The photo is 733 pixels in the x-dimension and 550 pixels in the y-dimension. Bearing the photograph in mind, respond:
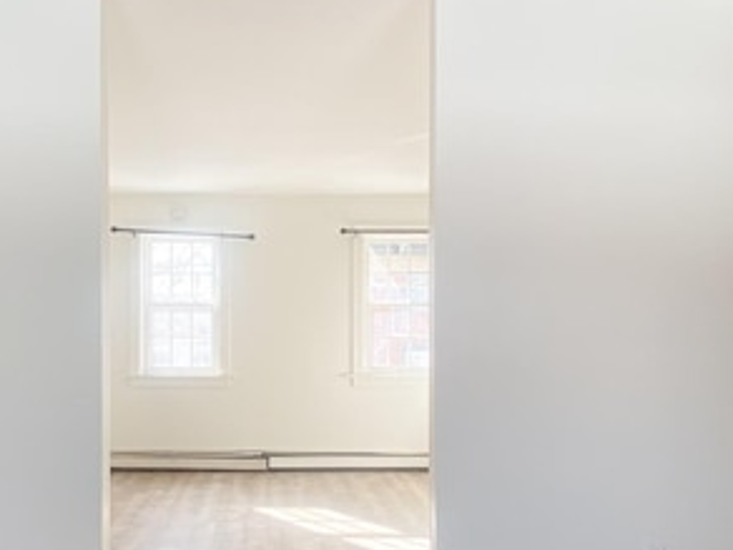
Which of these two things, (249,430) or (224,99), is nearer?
(224,99)

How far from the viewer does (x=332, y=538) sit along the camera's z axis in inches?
189

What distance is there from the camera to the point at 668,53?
10.6ft

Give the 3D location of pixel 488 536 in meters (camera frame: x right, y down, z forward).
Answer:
(0.43, 0.93, 2.94)

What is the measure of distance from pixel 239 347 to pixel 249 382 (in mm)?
332

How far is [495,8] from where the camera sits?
10.4ft

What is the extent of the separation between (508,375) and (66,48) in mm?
1950

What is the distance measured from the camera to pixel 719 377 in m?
3.10

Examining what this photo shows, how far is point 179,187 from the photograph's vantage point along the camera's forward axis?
7188 millimetres

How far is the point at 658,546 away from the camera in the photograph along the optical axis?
3012 mm

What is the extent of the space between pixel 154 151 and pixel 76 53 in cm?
292

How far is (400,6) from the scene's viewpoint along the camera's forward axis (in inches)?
136

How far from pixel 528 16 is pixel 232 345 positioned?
4.86 metres

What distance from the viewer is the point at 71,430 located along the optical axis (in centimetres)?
279

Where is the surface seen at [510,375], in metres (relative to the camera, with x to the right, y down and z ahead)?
(0.51, 0.37, 3.03)

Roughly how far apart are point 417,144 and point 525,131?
266 cm

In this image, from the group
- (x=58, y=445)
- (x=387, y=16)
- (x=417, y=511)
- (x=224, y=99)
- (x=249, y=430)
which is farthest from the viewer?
(x=249, y=430)

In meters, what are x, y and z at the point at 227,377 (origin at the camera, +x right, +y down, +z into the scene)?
(-1.27, 0.94, 7.38)

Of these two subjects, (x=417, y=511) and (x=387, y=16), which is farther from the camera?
(x=417, y=511)

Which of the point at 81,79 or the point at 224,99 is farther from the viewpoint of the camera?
the point at 224,99

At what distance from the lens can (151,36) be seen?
12.0 feet

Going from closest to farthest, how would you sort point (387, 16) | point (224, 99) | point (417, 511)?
point (387, 16) → point (224, 99) → point (417, 511)

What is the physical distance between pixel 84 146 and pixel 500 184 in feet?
4.88
